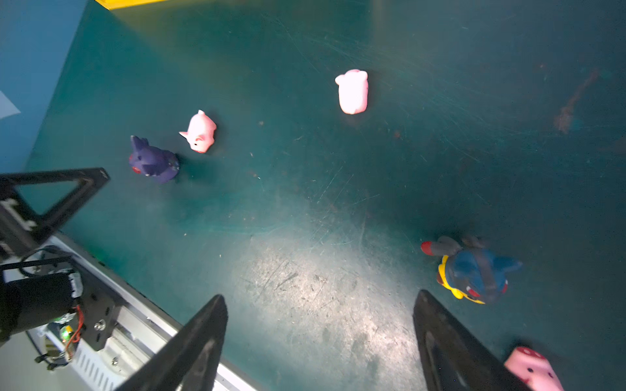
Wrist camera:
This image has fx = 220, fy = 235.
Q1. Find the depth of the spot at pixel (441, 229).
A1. about 209 mm

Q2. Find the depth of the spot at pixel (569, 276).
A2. about 177 mm

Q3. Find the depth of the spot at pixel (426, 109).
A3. about 227 mm

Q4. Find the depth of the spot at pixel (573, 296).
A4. about 175 mm

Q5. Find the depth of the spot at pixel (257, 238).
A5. about 265 mm

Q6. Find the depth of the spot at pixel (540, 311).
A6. about 180 mm

